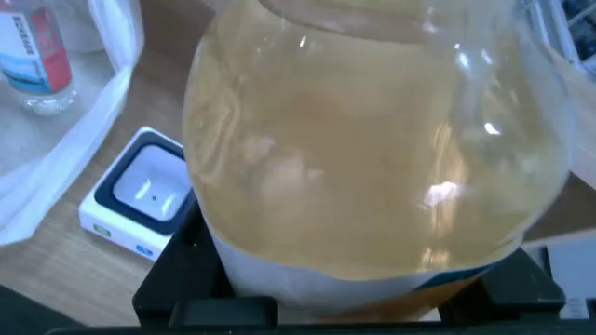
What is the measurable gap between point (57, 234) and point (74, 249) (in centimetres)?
2.2

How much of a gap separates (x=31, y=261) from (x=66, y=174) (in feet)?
0.313

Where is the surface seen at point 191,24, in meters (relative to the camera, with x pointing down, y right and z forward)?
(-0.235, -0.174, 0.497)

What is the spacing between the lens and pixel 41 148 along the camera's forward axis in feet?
1.077

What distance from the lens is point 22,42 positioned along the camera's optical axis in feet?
0.846

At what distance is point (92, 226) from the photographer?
0.965 ft

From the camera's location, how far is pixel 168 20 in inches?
18.89

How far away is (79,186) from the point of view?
12.87 inches

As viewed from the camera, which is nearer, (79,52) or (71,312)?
(71,312)

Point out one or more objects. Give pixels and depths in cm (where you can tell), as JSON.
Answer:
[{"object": "scanner", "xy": [140, 190], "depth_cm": 28.9}, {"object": "bottle", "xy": [373, 140]}]

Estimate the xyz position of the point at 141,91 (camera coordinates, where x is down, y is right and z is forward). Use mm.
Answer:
(-101, -211, 407)

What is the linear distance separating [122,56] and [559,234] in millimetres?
626

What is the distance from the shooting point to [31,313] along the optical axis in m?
0.273

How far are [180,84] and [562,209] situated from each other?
0.600 m

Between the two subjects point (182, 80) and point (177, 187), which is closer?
point (177, 187)

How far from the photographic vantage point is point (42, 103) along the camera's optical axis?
32.3 centimetres

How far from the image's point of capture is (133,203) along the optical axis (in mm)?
283

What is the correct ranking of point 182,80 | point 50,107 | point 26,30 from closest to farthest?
point 26,30 → point 50,107 → point 182,80
